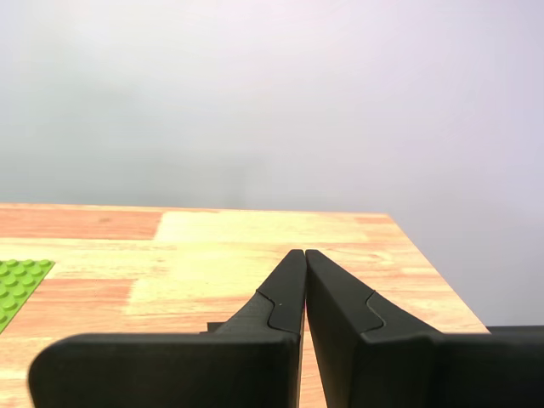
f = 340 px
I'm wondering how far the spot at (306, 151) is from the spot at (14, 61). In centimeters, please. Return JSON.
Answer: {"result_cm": 81.5}
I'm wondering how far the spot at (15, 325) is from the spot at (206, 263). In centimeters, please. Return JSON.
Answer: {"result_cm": 18.7}
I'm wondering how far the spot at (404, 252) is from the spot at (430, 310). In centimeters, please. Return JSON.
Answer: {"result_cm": 11.4}
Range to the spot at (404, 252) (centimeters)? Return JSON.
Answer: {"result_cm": 46.9}
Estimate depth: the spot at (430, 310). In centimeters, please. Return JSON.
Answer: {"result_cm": 36.7}
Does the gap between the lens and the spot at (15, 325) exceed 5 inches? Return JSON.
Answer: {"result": true}
